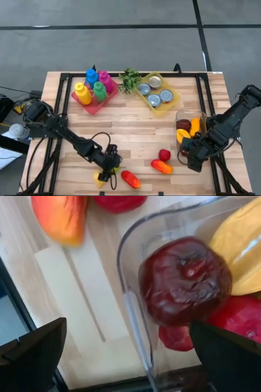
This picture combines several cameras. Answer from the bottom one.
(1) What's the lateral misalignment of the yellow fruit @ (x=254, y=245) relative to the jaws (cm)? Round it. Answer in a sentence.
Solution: The horizontal offset in the image from the tool tip to the yellow fruit @ (x=254, y=245) is 11 centimeters to the right.
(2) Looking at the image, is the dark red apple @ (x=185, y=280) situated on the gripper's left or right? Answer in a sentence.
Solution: Compared with the jaws, the dark red apple @ (x=185, y=280) is off to the right.
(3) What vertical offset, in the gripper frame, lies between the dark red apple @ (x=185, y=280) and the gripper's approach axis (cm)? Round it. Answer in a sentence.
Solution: On the wrist cam picture, the dark red apple @ (x=185, y=280) is away from where the fingers aim, vertically, by 2 centimeters up.
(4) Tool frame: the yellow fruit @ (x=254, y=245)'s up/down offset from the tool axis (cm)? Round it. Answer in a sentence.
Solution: To line the gripper up with the yellow fruit @ (x=254, y=245) in its own frame, it must move 4 centimeters up.
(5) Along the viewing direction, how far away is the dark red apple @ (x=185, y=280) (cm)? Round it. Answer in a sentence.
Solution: The distance between the lens and the dark red apple @ (x=185, y=280) is 13 centimeters.
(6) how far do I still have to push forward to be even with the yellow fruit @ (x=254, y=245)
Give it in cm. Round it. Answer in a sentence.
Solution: Only counting the approach direction, the yellow fruit @ (x=254, y=245) is forward of the fingertip plane by 6 centimeters.
